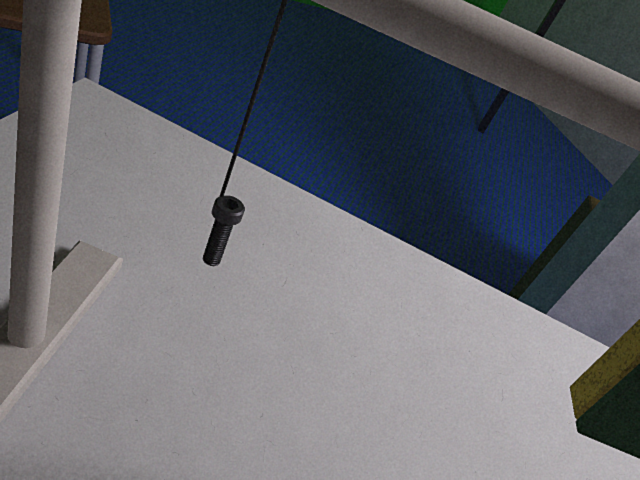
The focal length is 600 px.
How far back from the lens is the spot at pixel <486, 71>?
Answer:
18.1 cm
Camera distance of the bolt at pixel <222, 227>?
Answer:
23.9 cm
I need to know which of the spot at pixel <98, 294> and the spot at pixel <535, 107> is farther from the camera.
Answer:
The spot at pixel <535, 107>
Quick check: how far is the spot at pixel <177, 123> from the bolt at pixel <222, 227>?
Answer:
184.3 cm
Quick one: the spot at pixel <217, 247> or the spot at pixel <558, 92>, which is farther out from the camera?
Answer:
The spot at pixel <217, 247>
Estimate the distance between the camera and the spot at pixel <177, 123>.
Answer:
198.8 cm
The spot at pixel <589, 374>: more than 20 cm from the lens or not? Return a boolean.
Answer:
True
